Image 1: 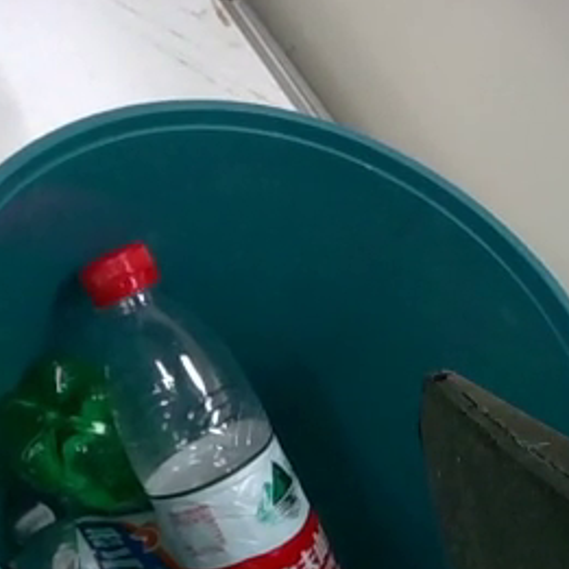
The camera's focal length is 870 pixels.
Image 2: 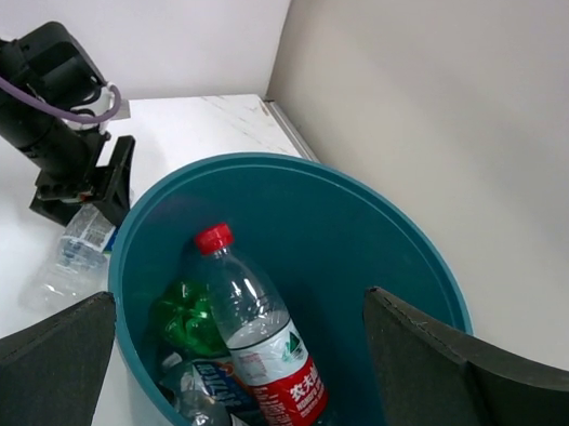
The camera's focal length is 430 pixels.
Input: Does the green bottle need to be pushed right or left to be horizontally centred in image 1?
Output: Right.
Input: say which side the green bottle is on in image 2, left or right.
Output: Left.
